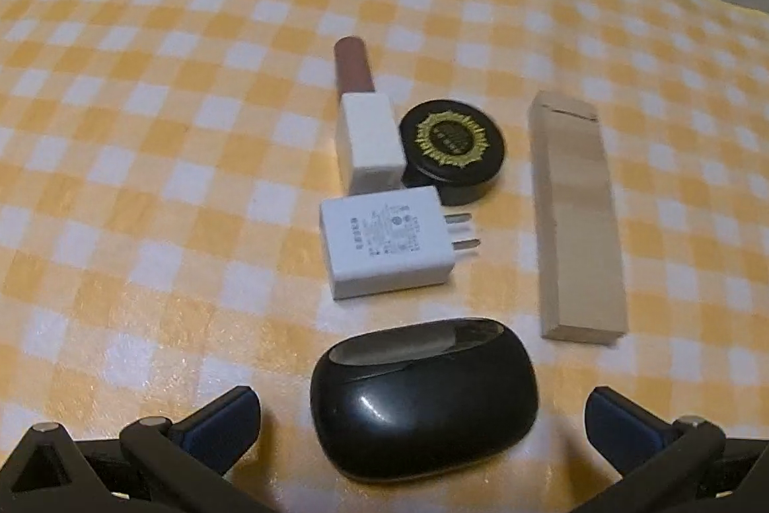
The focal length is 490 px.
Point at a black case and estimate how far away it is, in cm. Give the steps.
Pixel: (424, 402)
Edge pixels: (313, 421), (535, 379)
Span in pixels = sqrt((535 - 313)^2 + (421 - 379)^2) = 226 px
True span ≈ 7.8 cm
Depth = focal length * true span / span in pixels = 490 * 7.8 / 226 = 16.9 cm
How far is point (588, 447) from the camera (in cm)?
18.4
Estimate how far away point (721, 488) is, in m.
0.084
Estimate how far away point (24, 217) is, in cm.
16.5
